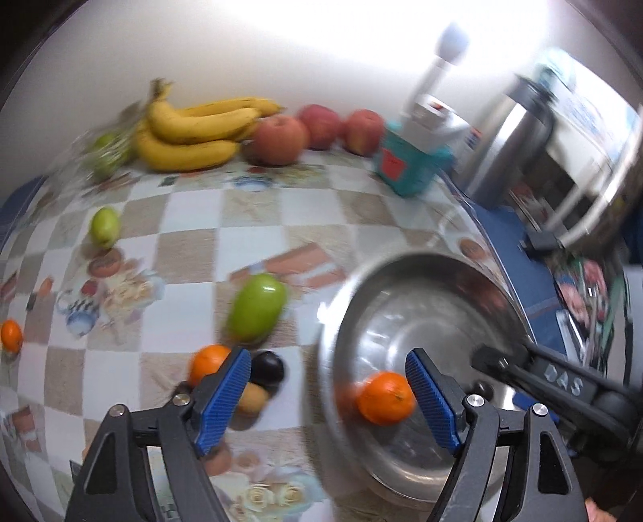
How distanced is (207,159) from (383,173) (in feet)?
0.793

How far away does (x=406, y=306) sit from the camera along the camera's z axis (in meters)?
0.225

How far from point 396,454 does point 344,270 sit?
6.66 inches

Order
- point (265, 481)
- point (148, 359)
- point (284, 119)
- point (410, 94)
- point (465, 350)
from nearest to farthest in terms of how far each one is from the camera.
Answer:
point (265, 481) < point (148, 359) < point (465, 350) < point (284, 119) < point (410, 94)

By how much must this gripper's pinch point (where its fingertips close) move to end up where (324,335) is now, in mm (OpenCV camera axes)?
(-1, 0, 32)

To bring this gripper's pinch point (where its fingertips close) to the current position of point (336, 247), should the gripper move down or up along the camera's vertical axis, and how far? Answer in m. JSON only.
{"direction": "up", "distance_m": 0.070}

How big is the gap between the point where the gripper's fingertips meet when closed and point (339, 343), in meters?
0.041

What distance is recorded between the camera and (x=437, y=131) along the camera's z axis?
0.717 ft

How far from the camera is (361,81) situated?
326 mm

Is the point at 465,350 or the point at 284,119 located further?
the point at 284,119

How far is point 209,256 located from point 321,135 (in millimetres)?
242

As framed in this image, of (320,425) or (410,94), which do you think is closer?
(320,425)

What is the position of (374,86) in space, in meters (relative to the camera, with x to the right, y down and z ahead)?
(0.088, -0.355, 0.336)

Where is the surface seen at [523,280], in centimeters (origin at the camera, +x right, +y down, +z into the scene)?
(31.2, -0.4, 29.8)

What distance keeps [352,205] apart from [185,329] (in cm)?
22.2

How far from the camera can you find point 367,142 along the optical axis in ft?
1.102

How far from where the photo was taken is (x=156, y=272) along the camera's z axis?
0.190 m

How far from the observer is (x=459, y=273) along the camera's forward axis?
23.4 cm

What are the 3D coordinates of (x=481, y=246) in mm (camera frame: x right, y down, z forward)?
(228, -54, 307)

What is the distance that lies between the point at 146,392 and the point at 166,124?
308mm

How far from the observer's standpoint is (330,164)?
12.87 inches

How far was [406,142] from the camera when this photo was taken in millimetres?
260

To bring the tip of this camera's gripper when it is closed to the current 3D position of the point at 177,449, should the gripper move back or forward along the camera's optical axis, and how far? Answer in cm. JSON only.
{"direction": "back", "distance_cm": 8.3}

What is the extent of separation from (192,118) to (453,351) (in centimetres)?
40.7

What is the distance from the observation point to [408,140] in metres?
0.243

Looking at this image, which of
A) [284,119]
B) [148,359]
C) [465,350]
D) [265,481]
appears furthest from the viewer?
[284,119]

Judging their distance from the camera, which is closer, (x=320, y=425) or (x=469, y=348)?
(x=320, y=425)
